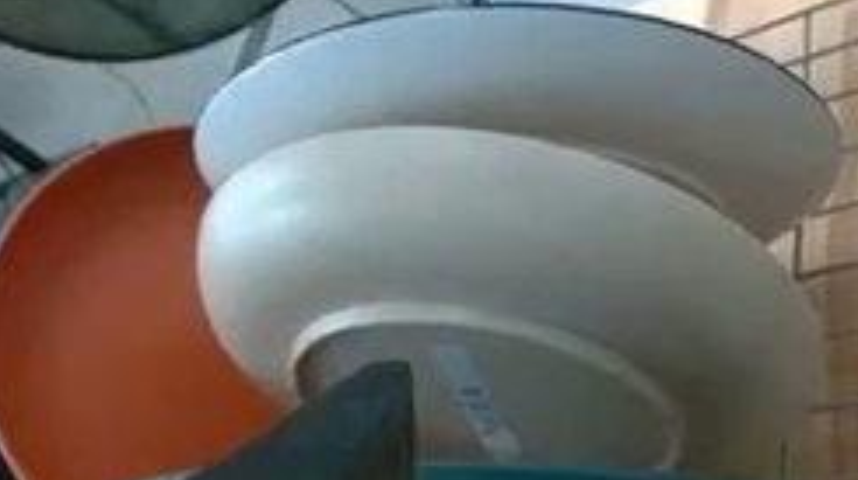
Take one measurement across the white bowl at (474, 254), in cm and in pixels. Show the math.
Real span ≈ 17.2 cm
Opposite edges: (202, 275), (813, 315)
Apparent span = √((813 − 202)² + (315 − 275)²) = 612 px
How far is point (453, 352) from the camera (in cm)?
29.4
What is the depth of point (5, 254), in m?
0.39
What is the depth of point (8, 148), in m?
3.05
